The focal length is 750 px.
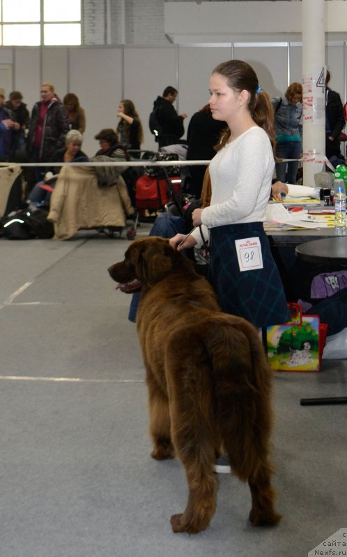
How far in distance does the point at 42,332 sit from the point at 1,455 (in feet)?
6.14

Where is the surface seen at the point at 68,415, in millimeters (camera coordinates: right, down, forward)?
(-459, 599, 3287)

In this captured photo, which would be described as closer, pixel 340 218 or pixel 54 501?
pixel 54 501

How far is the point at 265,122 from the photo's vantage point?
2.71 m

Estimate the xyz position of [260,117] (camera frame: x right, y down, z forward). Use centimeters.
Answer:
(31, -58, 269)

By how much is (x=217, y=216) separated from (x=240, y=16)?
11884mm

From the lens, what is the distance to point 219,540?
219cm

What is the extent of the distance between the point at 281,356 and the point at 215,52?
10.6m

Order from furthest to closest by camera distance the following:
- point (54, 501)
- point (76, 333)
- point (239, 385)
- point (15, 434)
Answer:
point (76, 333) > point (15, 434) > point (54, 501) > point (239, 385)

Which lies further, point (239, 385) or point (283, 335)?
point (283, 335)

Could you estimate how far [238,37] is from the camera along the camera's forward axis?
1355 cm

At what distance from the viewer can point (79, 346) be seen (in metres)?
4.38

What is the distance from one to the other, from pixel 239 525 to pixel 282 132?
7.55m

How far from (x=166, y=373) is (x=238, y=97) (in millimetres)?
1049

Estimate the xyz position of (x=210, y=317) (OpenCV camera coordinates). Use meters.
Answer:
(0.10, 0.11, 2.13)

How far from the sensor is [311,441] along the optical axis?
9.61 feet

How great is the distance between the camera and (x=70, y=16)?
15453 millimetres

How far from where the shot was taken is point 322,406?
3.34 m

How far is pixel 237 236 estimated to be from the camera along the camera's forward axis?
8.75 ft

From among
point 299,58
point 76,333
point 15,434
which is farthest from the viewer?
point 299,58

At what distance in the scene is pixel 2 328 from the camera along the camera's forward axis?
4.83m

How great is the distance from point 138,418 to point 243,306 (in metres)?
0.80

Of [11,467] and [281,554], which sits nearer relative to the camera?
[281,554]
